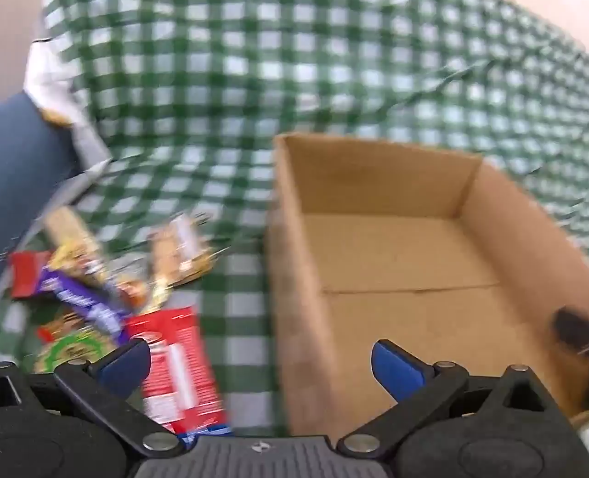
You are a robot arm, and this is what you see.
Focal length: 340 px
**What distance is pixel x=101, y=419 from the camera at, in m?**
Looks like 0.059 m.

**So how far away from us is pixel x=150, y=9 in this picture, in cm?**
43.1 cm, roughly.

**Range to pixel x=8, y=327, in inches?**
The depth is 9.2 in.

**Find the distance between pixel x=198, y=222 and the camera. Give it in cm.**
Roughly 43.4 cm from the viewpoint.

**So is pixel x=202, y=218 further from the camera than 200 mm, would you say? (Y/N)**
Y

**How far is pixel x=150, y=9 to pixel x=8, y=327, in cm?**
Looks like 50.6 cm.

